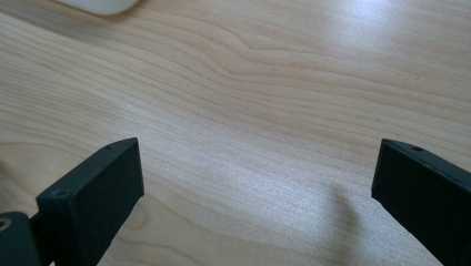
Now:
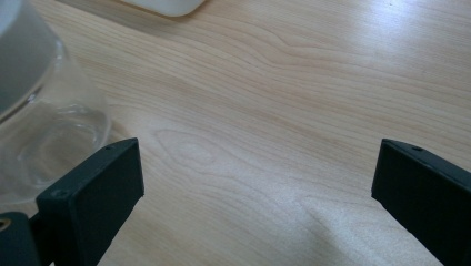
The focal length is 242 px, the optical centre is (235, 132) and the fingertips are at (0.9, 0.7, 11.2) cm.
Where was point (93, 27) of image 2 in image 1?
[1, 30]
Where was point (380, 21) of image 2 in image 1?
[362, 13]
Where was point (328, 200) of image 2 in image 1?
out of view
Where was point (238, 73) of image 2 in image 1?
[185, 90]
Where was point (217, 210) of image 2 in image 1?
out of view
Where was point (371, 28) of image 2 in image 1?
[352, 22]
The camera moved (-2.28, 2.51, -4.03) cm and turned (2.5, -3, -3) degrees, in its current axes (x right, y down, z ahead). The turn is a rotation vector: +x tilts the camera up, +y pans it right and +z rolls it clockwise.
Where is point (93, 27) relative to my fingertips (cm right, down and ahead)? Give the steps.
Match in image 1: (1, 30)
Lens distortion: small
Corrected for the turn = (1, 30) rotated by (-2.5, 3, 3) degrees = (33, 36)
Disparity in x = 33 − 93 = -60 px
Pixels from centre = 33 − 235 = -202 px
Depth = (focal length × move right − pixels from centre × move ahead) ÷ disparity = (242 × (-2.28) − (-202) × (-4.03)) ÷ (-60) = (-551.76 − 814.06) ÷ (-60) = -1365.82 ÷ (-60) = 22.8 cm
Right of the camera ≈ -13.4 cm
Down from the camera ≈ -10.1 cm
From the fingertips = (right, down, depth) − fingertips = (-13.4, -10.1, 22.8) − (0.9, 0.7, 11.2) = (-14.3, -10.8, 11.6) cm
Between the fingers? no
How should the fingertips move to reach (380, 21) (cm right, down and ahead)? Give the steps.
Match in image 1: (362, 13)
Lens distortion: small
Corrected for the turn = (362, 13) rotated by (-2.5, 3, 3) degrees = (382, 30)
Disparity in y = 30 − 21 = 9 px, too small to triangulate
Depth ≈ 21.0 cm
Right of the camera ≈ 12.7 cm
Down from the camera ≈ -9.8 cm
From the fingertips = (right, down, depth) − fingertips = (12.7, -9.8, 21.0) − (0.9, 0.7, 11.2) = (11.8, -10.5, 9.8) cm
Between the fingers? no
